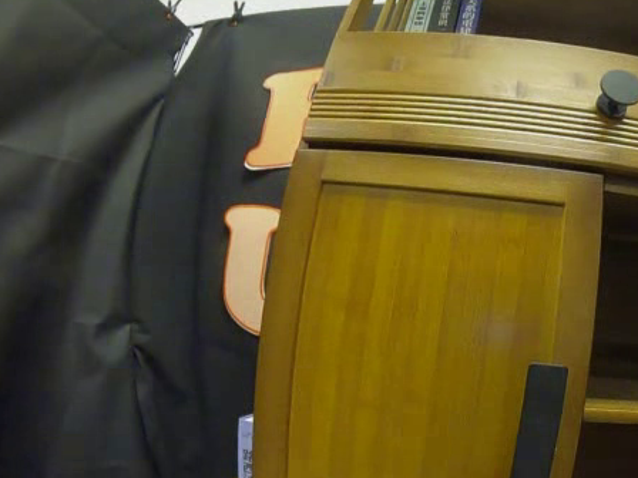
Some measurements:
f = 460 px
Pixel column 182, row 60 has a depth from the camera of 131.0 centimetres.
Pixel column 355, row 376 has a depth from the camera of 36.3 centimetres.
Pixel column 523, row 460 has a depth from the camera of 28.1 centimetres.
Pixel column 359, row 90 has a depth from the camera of 43.3 centimetres.
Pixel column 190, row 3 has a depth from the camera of 145.8 centimetres.
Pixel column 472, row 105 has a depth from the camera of 38.9 centimetres.
